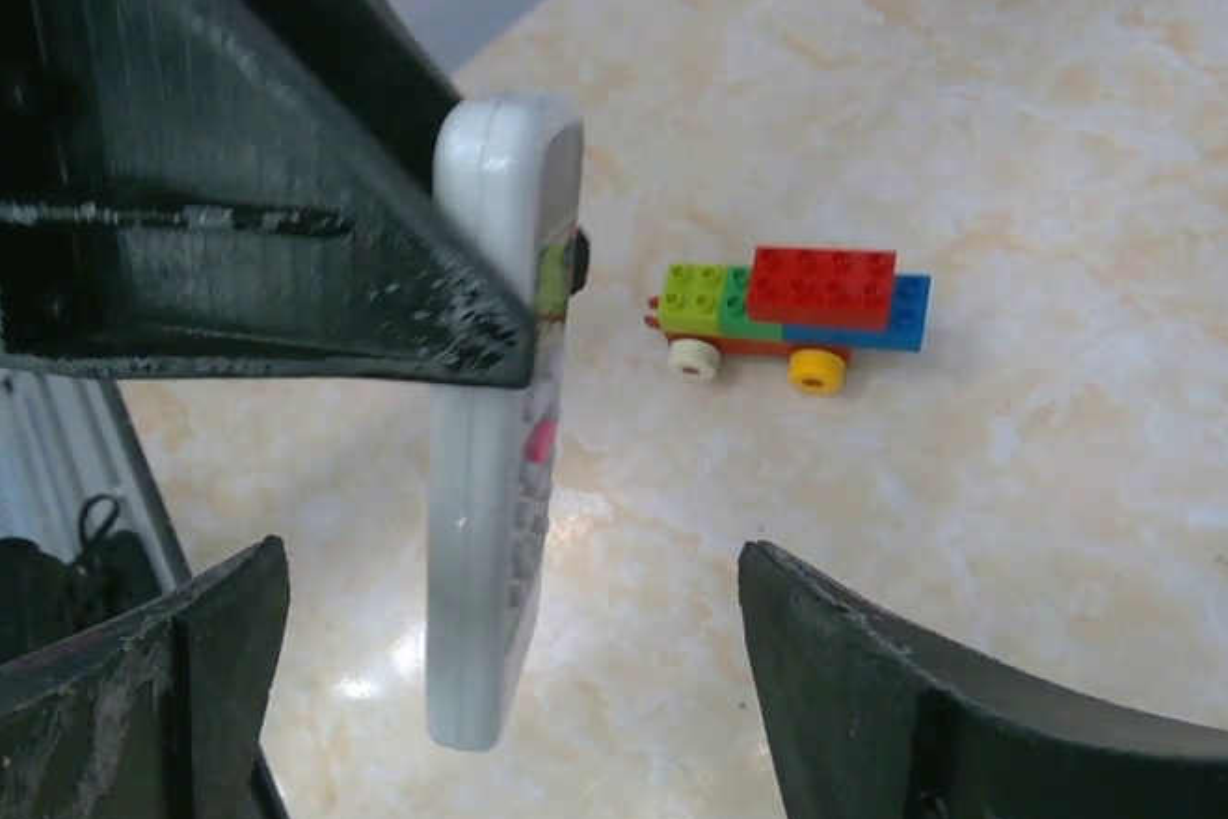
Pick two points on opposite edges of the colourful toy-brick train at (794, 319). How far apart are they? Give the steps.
Real span ≈ 12.9 cm
Edges: (652, 313), (923, 325)
Span in the image = √((923 − 652)² + (325 − 313)²) = 271 px
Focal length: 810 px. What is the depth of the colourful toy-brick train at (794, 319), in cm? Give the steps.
Distance from the camera = focal length × real span ÷ span in the image = 810 × 12.9 ÷ 271 = 38.6 cm
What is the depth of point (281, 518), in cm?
51.4
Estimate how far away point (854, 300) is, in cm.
36.6
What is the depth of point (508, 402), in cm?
13.4
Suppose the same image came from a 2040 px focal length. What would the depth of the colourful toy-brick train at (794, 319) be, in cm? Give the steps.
Distance from the camera = focal length × real span ÷ span in the image = 2040 × 12.9 ÷ 271 = 97.1 cm
